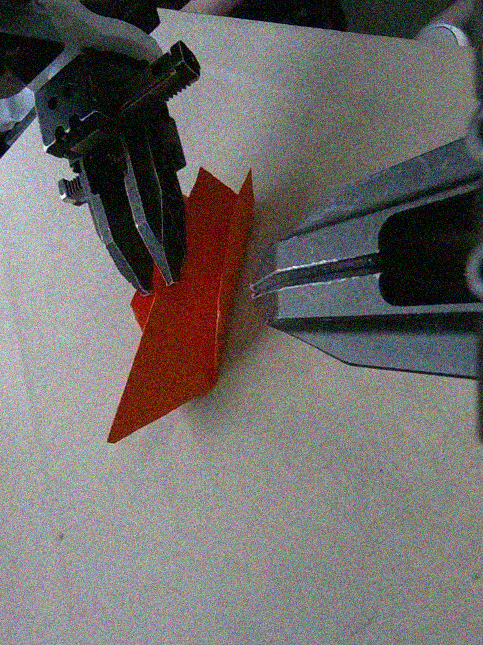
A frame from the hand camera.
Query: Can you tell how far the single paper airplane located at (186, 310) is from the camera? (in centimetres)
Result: 19.6cm.
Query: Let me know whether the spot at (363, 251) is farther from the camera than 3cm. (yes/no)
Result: Yes.
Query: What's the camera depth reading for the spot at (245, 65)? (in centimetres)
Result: 32.9cm.
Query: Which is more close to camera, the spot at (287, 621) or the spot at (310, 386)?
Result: The spot at (287, 621).
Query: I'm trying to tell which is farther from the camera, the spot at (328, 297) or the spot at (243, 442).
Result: The spot at (243, 442).
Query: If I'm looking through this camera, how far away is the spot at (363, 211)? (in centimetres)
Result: 6.4cm.
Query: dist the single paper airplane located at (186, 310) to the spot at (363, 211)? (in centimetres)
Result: 14.1cm.
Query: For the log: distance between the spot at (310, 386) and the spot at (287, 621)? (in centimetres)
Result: 8.5cm.
